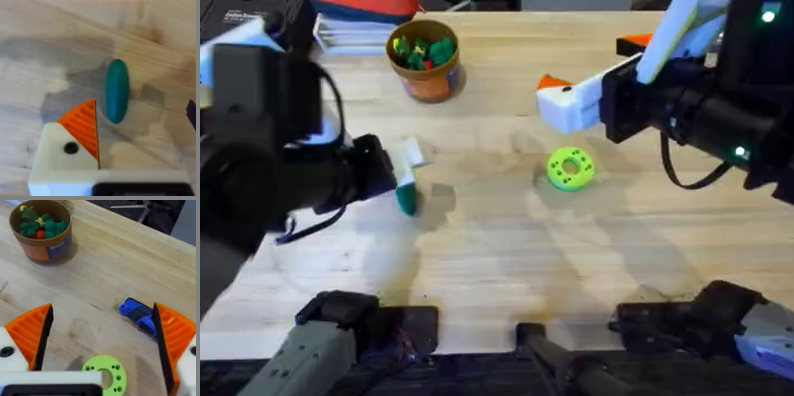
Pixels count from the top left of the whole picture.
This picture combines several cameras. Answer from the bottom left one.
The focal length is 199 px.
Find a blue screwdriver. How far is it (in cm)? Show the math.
Location: (138, 313)
Endpoints: (135, 324), (148, 307)
Span in pixels = √((148 − 135)² + (324 − 307)²) = 21 px
Physical span ≈ 4.6 cm
Distance from the camera = focal length × physical span / span in pixels = 199 × 4.6 / 21 = 43.6 cm
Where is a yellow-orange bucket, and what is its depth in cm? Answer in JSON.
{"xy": [41, 230], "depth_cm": 47.2}
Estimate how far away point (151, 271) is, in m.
0.526
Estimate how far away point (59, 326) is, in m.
0.436
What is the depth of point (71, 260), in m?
0.523
